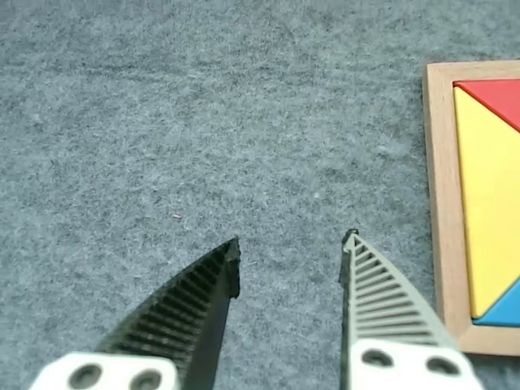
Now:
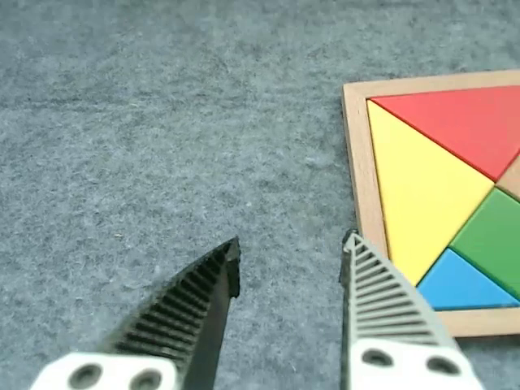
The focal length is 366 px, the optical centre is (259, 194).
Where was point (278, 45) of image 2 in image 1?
[352, 14]
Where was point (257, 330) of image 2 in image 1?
[318, 326]
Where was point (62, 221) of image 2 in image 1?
[119, 196]
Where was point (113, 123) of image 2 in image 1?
[170, 95]
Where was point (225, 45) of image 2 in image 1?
[292, 12]
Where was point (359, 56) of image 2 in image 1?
[445, 30]
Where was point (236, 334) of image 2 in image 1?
[296, 328]
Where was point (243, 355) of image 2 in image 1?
[302, 349]
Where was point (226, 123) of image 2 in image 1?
[291, 102]
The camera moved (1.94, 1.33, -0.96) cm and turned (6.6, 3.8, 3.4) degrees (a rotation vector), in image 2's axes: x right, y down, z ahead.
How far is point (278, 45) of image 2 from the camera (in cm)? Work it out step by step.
Match in image 1: (352, 14)
Lens distortion: small
With the camera's turn undone = (352, 14) rotated by (-6.6, -3.8, -3.4) degrees = (314, 62)
Disparity in x = 314 − 278 = 36 px
Pixels from centre = 314 − 259 = 55 px
Depth = (focal length × move right − pixels from centre × move ahead) / disparity = (366 × 1.94 − 55 × (-0.96)) / 36 = (710.04 − (-52.8)) / 36 = 762.84 / 36 = 21.2 cm
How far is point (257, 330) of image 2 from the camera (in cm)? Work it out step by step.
Match in image 1: (318, 326)
Lens distortion: small
With the camera's turn undone = (318, 326) rotated by (-6.6, -3.8, -3.4) degrees = (305, 371)
Disparity in x = 305 − 257 = 48 px
Pixels from centre = 305 − 259 = 46 px
Depth = (focal length × move right − pixels from centre × move ahead) / disparity = (366 × 1.94 − 46 × (-0.96)) / 48 = (710.04 − (-44.16)) / 48 = 754.2 / 48 = 15.7 cm
